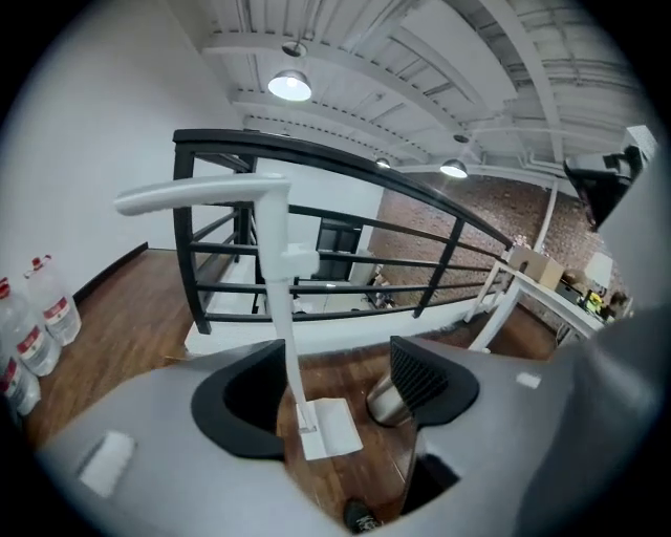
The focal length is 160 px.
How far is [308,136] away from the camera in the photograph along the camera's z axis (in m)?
4.370

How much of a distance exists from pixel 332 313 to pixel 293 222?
17.340 ft

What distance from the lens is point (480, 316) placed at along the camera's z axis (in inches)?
61.79

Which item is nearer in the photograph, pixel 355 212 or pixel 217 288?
pixel 217 288

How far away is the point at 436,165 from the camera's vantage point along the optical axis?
386.3 cm

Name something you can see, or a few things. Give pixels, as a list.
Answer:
- dustpan (331, 428)
- trash can (386, 405)

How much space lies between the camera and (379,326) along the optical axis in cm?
105.0

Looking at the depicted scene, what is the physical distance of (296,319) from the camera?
79.3cm

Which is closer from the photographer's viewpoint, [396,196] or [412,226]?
[412,226]

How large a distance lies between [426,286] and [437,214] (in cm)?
409.1

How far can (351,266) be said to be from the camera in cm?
750.8

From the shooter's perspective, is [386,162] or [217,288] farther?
[386,162]

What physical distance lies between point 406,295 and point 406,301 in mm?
209

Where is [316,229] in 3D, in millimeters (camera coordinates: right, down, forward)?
(-797, -1382, 6040)

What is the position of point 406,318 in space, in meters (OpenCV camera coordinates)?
(0.549, 0.425, 1.155)

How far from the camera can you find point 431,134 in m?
2.918

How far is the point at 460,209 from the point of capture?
0.792 meters

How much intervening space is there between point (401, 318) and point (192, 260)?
4.333 feet
